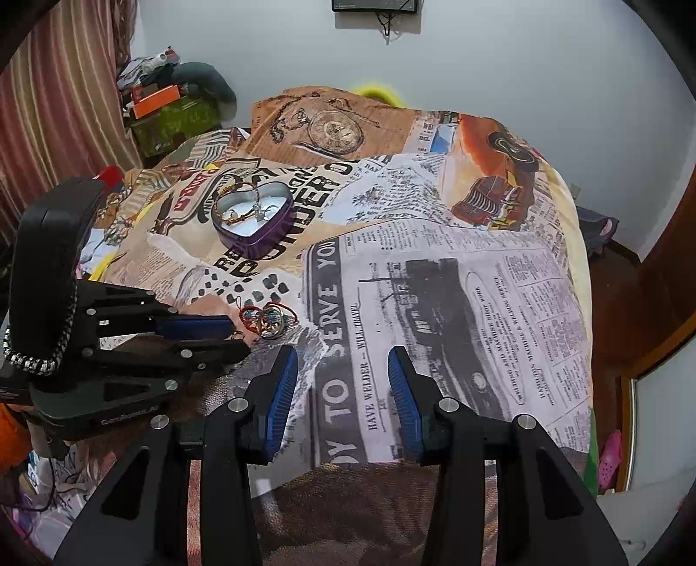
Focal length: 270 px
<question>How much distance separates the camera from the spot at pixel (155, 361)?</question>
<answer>Approximately 0.117 metres.</answer>
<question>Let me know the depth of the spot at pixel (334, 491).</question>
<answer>It's about 0.102 metres away.</answer>
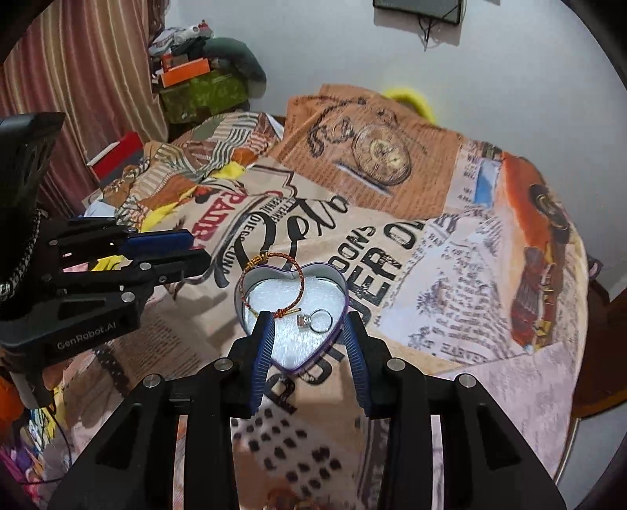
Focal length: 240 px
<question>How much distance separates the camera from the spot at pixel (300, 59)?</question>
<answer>Approximately 1.056 metres.</answer>
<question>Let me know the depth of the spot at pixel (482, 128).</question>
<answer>It's about 0.873 metres away.</answer>
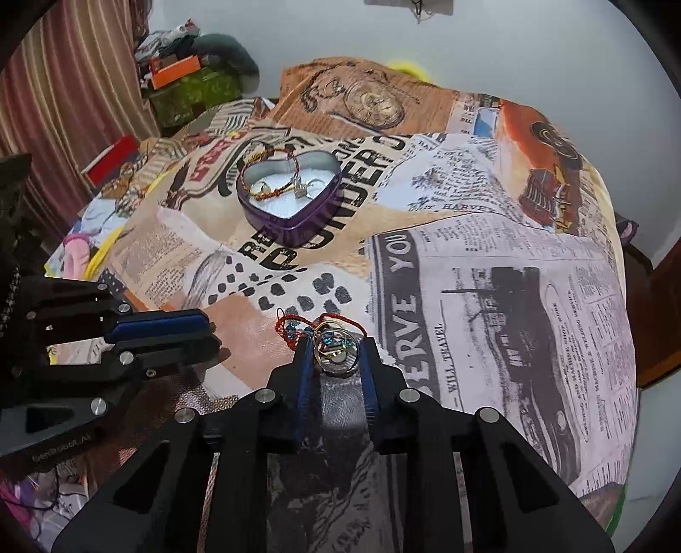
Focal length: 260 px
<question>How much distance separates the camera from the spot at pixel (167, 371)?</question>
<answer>Approximately 0.099 metres.</answer>
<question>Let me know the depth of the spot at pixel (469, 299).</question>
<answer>It's about 0.151 metres away.</answer>
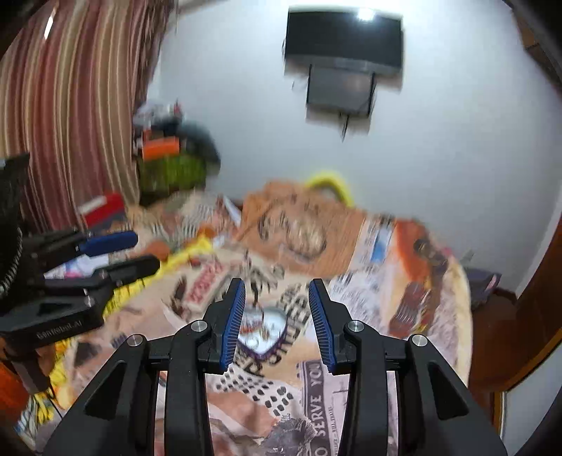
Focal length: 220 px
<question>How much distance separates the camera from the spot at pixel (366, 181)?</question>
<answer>Approximately 1.309 metres.</answer>
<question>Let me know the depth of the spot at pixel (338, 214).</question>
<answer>It's about 0.776 metres away.</answer>
